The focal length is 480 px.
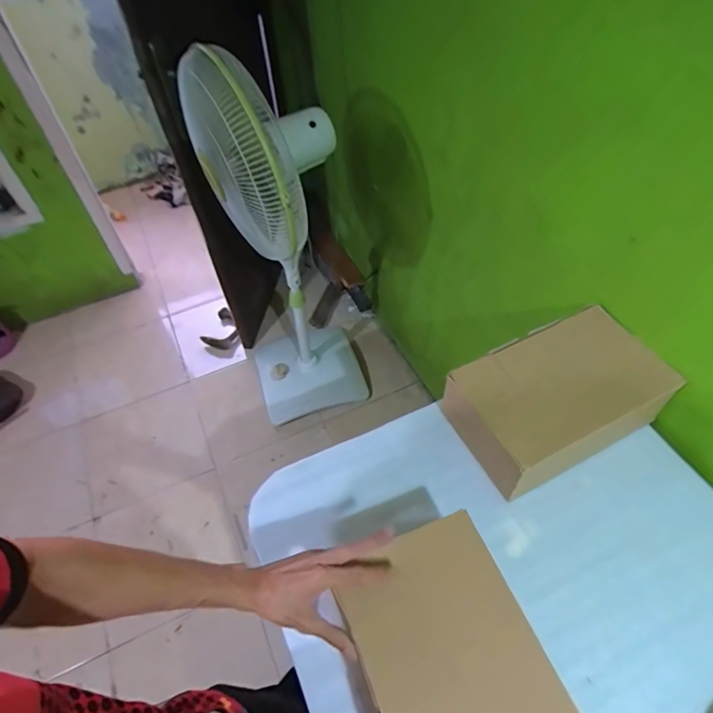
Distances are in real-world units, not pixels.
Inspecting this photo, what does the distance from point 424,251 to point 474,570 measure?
1.156m

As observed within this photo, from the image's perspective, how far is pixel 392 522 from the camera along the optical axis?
756mm

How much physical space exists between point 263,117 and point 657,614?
1.005 m

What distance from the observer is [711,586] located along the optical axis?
26.20 inches

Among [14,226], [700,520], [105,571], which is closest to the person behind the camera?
[105,571]

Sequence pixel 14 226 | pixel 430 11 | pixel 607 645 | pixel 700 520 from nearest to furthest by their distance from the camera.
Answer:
pixel 607 645 < pixel 700 520 < pixel 430 11 < pixel 14 226

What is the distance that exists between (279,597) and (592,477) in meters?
0.519

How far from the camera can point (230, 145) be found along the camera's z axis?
0.932 meters

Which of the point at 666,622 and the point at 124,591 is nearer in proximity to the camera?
the point at 124,591

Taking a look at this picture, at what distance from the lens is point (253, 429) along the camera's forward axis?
1.820 m

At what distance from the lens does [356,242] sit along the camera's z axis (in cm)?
199.2

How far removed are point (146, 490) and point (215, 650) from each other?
59.4 cm

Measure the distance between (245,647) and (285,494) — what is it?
0.929 metres

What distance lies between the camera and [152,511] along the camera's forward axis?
1647mm

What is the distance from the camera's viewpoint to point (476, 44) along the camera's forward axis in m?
1.178

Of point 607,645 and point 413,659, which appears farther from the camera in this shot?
point 607,645

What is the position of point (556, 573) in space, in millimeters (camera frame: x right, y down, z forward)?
(288, 312, 691)

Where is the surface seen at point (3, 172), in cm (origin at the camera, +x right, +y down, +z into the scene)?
(-147.5, -76.9, 200.9)

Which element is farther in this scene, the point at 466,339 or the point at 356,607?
the point at 466,339

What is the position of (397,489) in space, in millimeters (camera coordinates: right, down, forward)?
(66, 217, 785)

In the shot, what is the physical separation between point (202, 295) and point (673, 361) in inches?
90.85

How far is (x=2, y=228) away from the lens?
2.007 metres

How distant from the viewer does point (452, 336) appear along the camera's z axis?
1.631 metres
